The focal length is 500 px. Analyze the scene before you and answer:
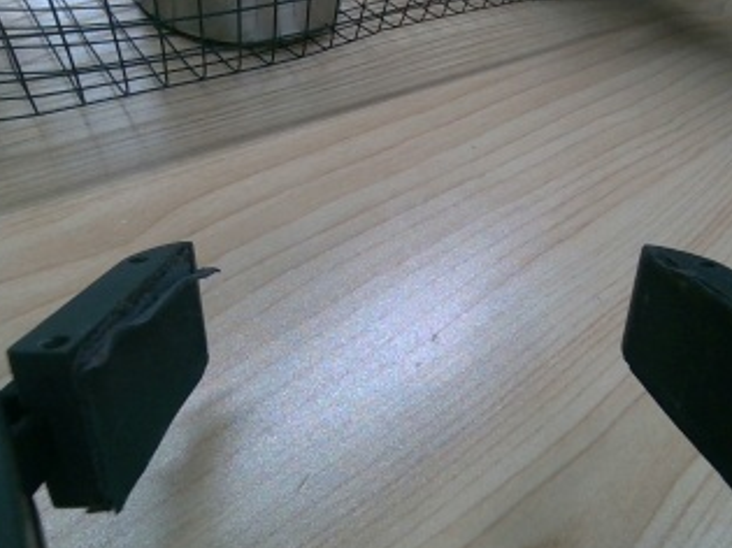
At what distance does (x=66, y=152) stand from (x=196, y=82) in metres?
0.05

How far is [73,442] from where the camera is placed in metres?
0.06

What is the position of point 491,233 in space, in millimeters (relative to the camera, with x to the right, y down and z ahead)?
(40, -13, 161)

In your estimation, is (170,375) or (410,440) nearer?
(170,375)

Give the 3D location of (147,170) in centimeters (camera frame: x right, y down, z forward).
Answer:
(-6.6, -3.2, 15.5)

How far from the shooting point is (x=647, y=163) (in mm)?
196

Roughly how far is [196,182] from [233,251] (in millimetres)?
29

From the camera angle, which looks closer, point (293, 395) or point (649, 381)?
point (649, 381)

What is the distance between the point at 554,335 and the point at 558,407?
0.02 meters

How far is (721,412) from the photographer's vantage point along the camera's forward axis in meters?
0.07

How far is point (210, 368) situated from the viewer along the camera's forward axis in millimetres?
121

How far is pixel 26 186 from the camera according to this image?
0.14 metres

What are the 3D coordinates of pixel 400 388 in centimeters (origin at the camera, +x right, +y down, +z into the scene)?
(0.9, 2.9, 12.5)

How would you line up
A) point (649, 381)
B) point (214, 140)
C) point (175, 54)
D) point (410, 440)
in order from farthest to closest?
point (175, 54) → point (214, 140) → point (410, 440) → point (649, 381)

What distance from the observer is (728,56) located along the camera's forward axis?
266 mm

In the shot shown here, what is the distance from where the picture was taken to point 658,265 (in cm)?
8.6

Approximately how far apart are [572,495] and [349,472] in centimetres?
5.2

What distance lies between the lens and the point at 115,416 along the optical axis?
6.8 cm

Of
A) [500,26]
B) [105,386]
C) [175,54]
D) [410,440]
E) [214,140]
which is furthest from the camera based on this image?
[500,26]

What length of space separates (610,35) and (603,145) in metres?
0.10

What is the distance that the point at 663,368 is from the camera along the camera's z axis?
0.09 metres

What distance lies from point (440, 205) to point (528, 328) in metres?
0.05

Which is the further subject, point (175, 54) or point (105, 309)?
point (175, 54)
